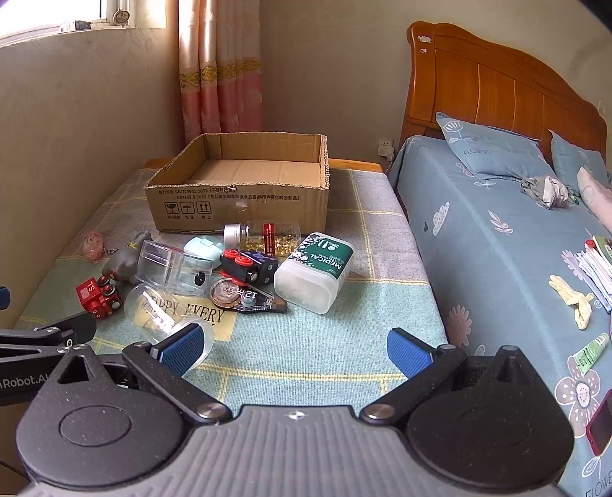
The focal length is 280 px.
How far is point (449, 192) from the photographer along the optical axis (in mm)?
821

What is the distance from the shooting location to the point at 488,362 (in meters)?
0.077

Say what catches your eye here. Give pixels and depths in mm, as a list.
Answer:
- empty cardboard box [237, 191]: 346 mm
- bed [516, 249]: 577 mm
- pill bottle [264, 235]: 335 mm
- cotton swab box [314, 273]: 284 mm
- red toy engine [98, 296]: 269 mm
- tape dispenser [247, 296]: 301 mm

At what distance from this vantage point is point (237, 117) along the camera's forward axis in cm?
89.6

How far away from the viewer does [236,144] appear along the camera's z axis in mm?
541

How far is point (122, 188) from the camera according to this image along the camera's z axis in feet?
1.637

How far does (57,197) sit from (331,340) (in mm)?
478

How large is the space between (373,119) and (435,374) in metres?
1.526

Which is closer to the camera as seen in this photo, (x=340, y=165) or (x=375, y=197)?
(x=375, y=197)

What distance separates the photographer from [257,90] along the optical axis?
3.356 feet

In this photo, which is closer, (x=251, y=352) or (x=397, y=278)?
(x=251, y=352)

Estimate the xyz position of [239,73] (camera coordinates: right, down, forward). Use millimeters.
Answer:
(-201, -675, 845)

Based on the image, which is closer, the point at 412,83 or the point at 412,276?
the point at 412,276

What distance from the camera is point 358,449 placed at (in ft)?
0.147

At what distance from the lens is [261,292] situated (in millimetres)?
308

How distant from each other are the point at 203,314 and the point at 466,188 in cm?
88.7

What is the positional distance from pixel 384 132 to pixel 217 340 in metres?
1.456

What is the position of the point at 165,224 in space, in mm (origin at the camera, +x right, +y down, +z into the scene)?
(-190, -57, 385)
